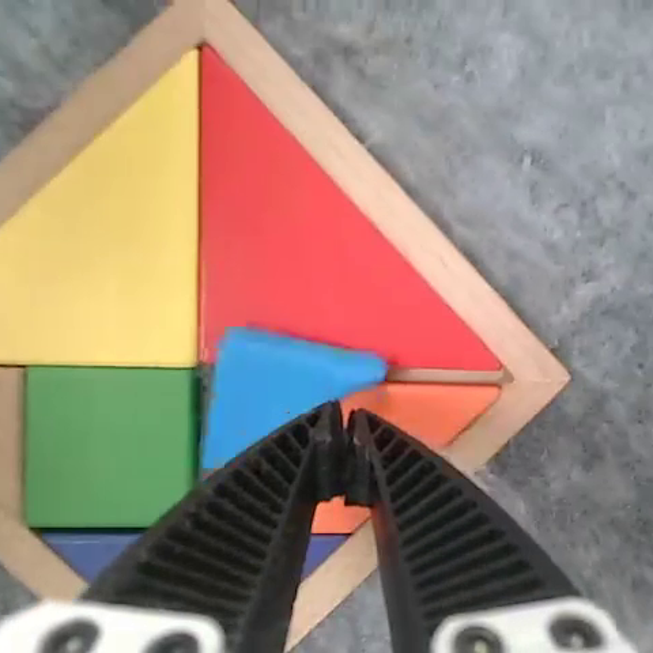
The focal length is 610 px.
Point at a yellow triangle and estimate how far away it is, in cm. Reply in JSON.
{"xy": [105, 245], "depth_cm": 13.4}
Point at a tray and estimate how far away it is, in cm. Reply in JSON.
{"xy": [391, 230], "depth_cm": 14.1}
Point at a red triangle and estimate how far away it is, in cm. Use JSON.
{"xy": [297, 259], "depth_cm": 13.9}
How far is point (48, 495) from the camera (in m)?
0.14
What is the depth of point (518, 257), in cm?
15.0
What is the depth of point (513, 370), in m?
0.15
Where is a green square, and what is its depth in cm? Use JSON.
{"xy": [108, 444], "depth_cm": 13.5}
